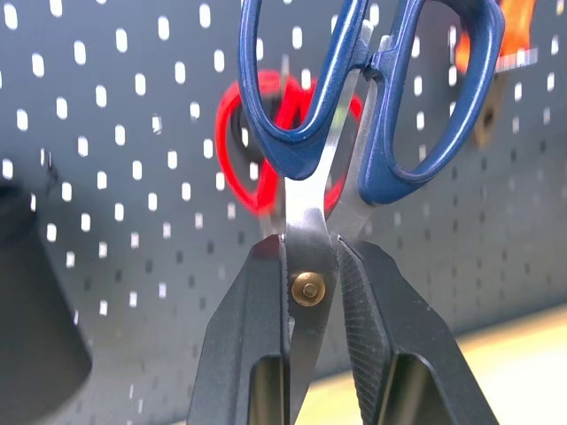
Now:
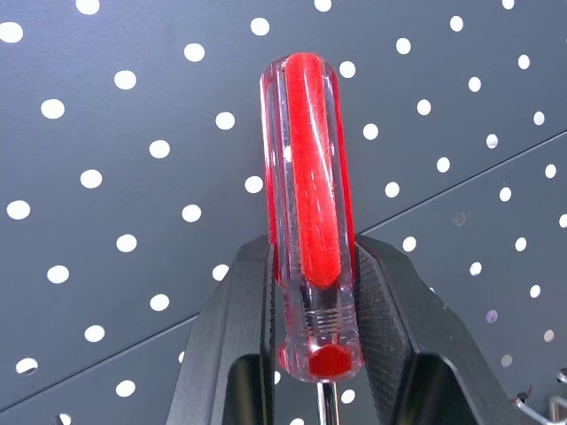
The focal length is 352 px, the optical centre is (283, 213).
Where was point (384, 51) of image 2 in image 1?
out of view
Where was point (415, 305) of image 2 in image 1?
on the gripper
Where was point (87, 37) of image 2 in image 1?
out of view
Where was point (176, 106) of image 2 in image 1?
out of view
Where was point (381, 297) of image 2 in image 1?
on the gripper
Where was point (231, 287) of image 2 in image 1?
on the gripper
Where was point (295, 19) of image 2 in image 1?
out of view
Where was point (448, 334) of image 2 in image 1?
on the gripper
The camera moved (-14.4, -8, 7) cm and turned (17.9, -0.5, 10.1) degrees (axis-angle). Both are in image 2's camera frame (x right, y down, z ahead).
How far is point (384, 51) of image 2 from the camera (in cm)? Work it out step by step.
Match in image 1: out of view, so can't triangulate
Depth by eye ≈ 14.0 cm
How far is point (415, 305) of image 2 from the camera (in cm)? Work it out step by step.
Match in image 1: it moves with the camera, so can't triangulate
Depth by eye ≈ 6.7 cm
